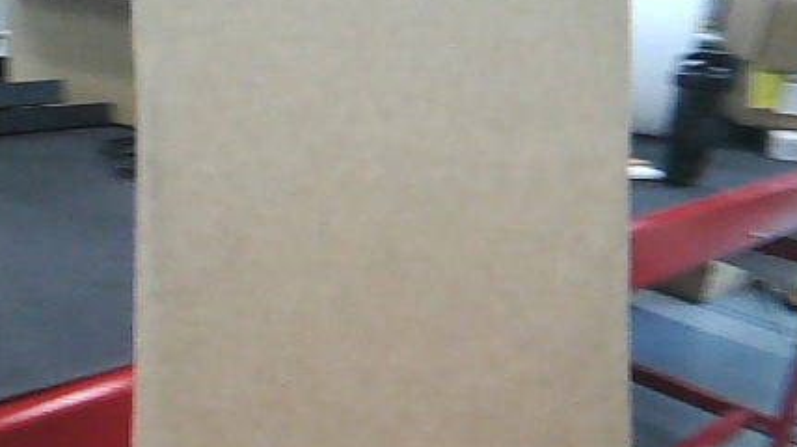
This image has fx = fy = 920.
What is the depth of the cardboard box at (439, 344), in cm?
9.0
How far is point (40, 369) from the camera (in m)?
0.766
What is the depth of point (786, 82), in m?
1.695
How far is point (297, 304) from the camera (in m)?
0.087
